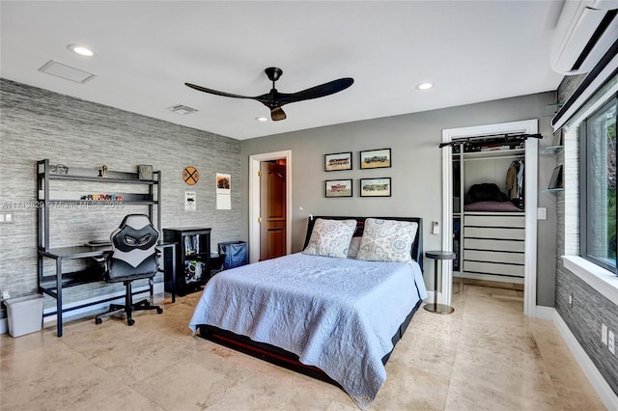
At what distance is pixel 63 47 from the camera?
2.32 metres

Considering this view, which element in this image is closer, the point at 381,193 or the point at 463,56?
the point at 463,56

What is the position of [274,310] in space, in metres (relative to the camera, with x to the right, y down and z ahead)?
(-0.27, 0.81, 2.35)

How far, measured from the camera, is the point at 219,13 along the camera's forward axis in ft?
6.30

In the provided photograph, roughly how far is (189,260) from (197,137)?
6.33ft

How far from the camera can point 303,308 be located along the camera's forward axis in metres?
2.22

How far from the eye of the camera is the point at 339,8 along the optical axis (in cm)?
186

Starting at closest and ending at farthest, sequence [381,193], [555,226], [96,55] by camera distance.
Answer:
[96,55]
[555,226]
[381,193]

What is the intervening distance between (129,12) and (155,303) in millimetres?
3205

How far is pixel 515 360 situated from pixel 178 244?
12.5 ft

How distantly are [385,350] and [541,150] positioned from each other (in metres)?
2.75

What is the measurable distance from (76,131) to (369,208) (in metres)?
3.68

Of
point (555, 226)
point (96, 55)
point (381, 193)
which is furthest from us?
point (381, 193)

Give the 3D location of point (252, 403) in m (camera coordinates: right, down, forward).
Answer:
(-0.35, 1.22, 1.86)

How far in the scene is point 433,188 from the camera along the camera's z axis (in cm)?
377

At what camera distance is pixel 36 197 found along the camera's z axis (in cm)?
313

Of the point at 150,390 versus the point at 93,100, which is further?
the point at 93,100

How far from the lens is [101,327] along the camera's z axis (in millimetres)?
3039

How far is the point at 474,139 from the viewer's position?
138 inches

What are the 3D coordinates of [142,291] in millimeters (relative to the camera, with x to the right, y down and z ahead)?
(-2130, 1105, 3861)

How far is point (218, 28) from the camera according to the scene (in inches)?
81.5

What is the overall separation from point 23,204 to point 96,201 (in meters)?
0.62

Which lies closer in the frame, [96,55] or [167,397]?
[167,397]
